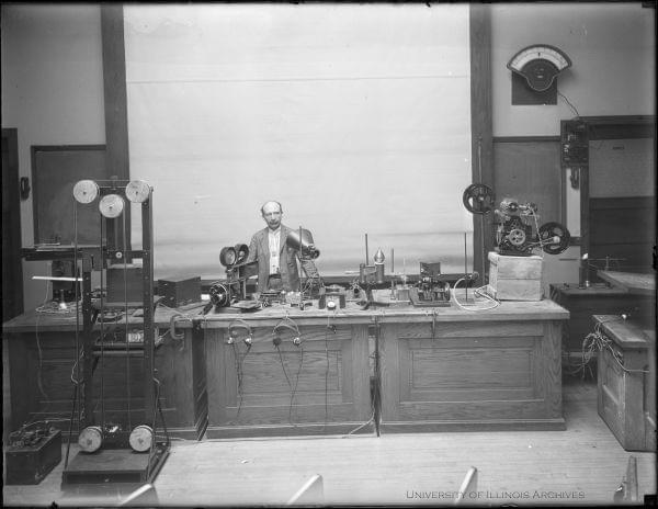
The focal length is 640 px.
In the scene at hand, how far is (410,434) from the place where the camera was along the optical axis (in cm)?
475

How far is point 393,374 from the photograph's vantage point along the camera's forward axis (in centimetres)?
474

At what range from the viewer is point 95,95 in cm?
684

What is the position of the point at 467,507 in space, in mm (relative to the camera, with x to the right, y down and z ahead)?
(504, 919, 2328)

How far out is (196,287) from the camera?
524cm

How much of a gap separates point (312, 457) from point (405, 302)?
4.42ft

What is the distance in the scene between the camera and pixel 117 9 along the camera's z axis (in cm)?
669

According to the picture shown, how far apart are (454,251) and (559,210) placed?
120 cm

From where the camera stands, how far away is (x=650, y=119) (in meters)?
6.55

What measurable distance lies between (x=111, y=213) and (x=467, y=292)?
288 centimetres

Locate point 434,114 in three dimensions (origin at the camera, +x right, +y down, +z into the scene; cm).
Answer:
(113, -149, 682)

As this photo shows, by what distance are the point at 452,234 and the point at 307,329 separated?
9.11 ft

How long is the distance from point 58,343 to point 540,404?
3.59 metres

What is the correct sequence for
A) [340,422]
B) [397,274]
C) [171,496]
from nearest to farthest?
[171,496], [340,422], [397,274]

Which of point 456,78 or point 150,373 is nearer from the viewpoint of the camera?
point 150,373

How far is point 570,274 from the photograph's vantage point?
6.84 m

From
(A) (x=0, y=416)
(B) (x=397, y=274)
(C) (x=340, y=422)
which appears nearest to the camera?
(A) (x=0, y=416)

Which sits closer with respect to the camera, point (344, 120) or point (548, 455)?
point (548, 455)

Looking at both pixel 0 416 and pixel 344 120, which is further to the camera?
pixel 344 120

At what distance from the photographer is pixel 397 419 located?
478 centimetres

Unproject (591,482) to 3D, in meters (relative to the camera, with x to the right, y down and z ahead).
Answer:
(1.63, 1.41, 3.96)

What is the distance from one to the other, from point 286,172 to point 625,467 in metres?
4.29

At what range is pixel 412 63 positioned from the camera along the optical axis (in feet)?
22.2
